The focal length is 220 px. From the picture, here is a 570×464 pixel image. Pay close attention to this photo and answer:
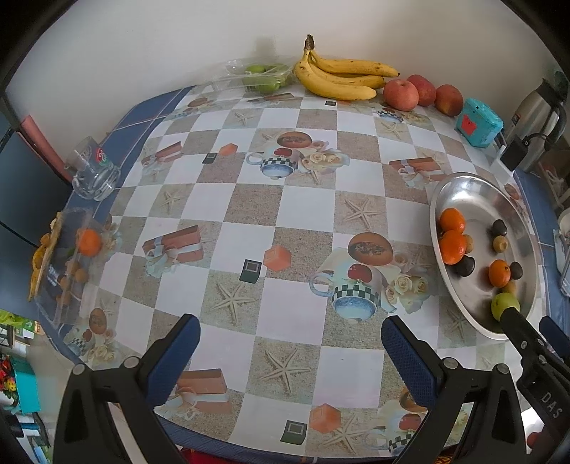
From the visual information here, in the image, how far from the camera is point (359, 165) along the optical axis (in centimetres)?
28.2

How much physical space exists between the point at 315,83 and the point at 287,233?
1.056 ft

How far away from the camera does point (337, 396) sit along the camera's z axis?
178 mm

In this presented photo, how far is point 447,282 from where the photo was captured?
0.180 m

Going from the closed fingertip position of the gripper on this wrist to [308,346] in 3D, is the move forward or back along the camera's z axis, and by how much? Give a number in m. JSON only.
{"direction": "forward", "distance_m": 0.072}

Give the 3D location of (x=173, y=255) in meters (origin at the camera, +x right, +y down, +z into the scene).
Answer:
(-0.147, 0.005, 0.252)

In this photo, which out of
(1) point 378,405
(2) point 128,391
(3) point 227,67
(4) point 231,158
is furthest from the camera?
(3) point 227,67

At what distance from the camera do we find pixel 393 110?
1.096 ft

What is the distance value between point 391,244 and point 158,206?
32.6 cm

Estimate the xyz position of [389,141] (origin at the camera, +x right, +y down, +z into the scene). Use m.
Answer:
(0.163, -0.178, 0.297)

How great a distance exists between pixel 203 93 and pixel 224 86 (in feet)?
0.299

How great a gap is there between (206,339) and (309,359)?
0.111m

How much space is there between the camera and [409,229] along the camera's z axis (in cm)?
24.1

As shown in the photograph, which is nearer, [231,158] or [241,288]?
[241,288]

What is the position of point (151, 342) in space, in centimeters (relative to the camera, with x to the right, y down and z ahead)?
(-16.6, 11.0, 21.1)

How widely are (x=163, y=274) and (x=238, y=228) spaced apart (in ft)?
0.374

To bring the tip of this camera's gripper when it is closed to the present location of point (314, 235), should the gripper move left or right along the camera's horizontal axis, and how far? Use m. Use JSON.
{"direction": "right", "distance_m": 0.029}

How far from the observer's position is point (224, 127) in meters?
0.337

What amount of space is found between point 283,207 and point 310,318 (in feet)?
0.443

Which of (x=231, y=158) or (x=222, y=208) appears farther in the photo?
(x=231, y=158)

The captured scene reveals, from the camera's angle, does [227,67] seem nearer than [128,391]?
No

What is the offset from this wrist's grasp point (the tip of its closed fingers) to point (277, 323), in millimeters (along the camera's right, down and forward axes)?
(-11, 39, 83)

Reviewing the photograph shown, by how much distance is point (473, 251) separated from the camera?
0.221m

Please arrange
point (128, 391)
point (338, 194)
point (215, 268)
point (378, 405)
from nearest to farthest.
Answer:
point (128, 391), point (378, 405), point (215, 268), point (338, 194)

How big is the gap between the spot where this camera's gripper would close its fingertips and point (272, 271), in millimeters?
106

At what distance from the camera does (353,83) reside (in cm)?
33.4

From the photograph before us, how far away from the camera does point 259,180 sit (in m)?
0.285
